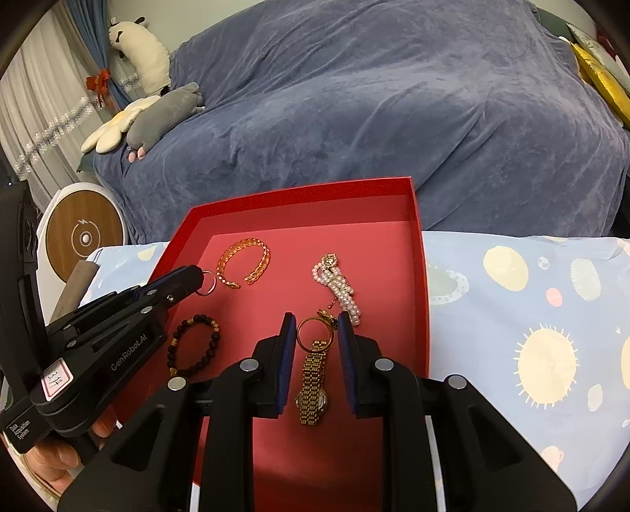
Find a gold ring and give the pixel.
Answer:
(315, 333)

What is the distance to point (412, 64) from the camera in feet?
1.878

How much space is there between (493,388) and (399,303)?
98 mm

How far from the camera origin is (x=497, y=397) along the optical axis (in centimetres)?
10.5

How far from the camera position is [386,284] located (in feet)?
0.600

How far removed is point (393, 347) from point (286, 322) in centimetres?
8.4

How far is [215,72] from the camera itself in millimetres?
911

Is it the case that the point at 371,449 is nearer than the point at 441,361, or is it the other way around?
the point at 371,449

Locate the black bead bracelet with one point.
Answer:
(195, 345)

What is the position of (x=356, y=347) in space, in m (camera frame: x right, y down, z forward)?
(0.017, 0.037, 0.093)

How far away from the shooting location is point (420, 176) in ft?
1.754

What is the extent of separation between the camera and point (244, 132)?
0.606 metres

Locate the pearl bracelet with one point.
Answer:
(341, 289)

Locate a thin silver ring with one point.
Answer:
(208,283)

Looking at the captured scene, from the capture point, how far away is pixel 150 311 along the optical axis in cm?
9.7

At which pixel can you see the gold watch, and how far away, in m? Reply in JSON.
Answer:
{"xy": [313, 384], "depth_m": 0.144}

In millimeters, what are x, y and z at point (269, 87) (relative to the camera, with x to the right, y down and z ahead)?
(-181, -665, 777)

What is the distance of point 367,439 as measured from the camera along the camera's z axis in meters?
0.118

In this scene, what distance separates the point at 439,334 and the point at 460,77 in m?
0.743

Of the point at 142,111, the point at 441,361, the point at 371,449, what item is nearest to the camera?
the point at 371,449

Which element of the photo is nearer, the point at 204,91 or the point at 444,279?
the point at 444,279
